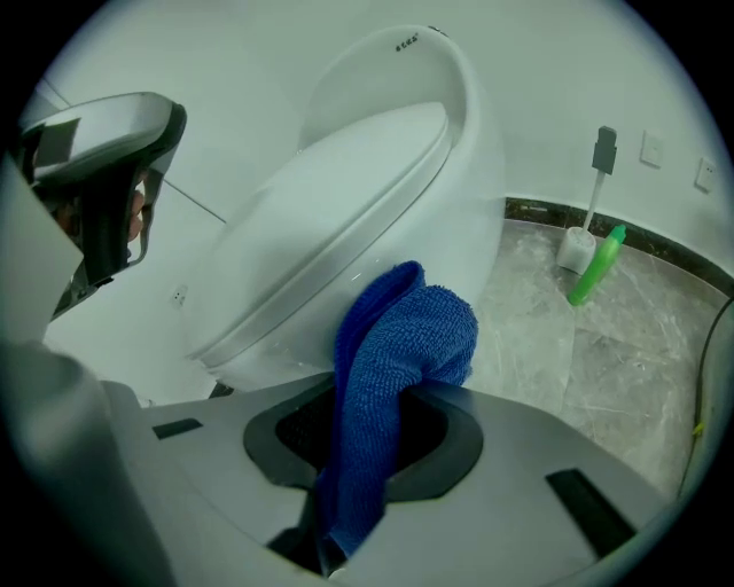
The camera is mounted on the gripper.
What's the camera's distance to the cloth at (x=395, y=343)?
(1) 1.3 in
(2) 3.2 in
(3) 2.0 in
2
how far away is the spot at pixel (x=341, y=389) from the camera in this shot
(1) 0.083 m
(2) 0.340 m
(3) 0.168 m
1
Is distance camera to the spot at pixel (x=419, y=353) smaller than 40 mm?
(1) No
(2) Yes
1
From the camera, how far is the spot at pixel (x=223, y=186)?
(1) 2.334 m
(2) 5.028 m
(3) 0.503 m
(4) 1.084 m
3
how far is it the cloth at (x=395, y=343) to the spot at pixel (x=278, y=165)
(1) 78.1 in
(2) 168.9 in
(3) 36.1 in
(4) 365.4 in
3
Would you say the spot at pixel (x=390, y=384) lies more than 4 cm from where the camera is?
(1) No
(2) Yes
2
